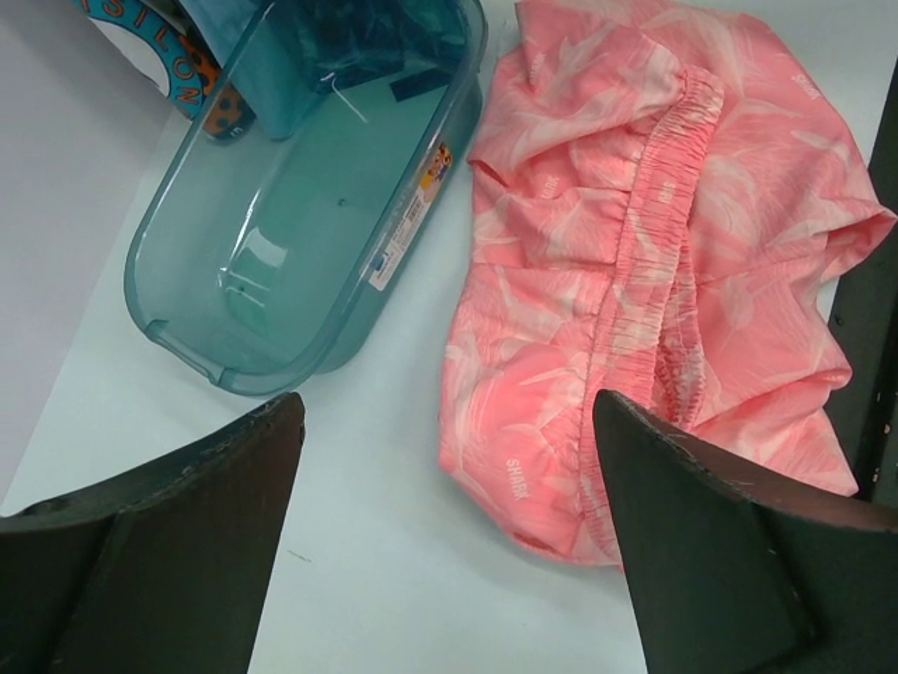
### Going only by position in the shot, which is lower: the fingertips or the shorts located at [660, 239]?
The fingertips are lower in the shot.

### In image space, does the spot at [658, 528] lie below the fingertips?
Yes.

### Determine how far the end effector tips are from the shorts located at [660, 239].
About 26.7 cm from the shorts located at [660, 239].

